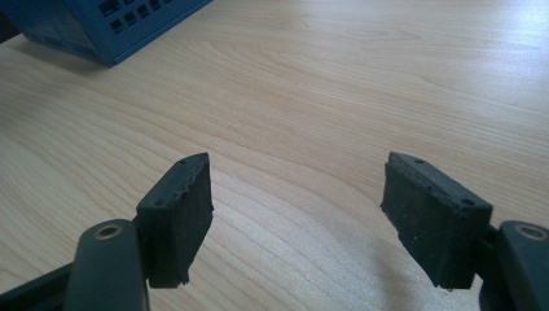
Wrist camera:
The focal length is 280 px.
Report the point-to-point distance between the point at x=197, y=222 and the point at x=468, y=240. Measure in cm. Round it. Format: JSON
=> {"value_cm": 7}
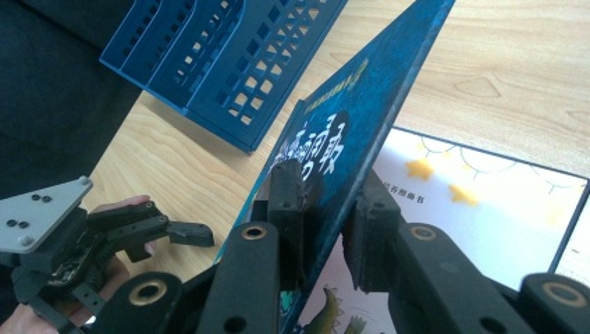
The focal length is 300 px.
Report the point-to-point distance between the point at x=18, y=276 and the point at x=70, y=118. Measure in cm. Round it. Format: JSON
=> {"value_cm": 102}
